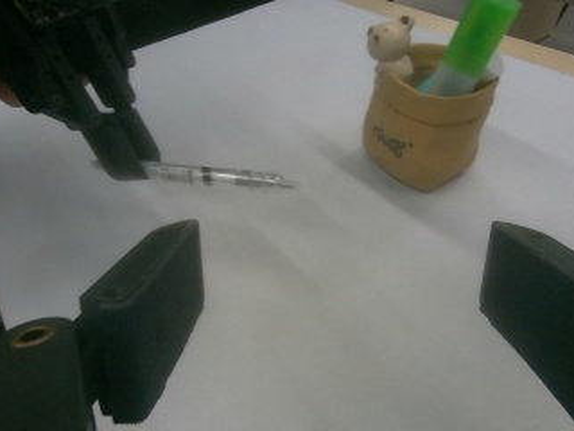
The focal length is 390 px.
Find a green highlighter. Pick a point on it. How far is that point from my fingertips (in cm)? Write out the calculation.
Where the fingertips would meet: pixel (336, 238), depth: about 11.2 cm
Green highlighter: pixel (436, 85), depth: about 23.5 cm
Forward = object depth - fingertip depth = 23.5 - 11.2 = 12.3 cm
Right of the fingertips: about 7.0 cm
Down from the fingertips: about -8.5 cm
Distance = sqrt(forward^2 + right^2 + down^2) = sqrt(12.3^2 + 7.0^2 + (-8.5)^2) = 16.5 cm
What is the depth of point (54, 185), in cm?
31.0
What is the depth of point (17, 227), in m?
0.281
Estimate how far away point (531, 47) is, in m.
0.475
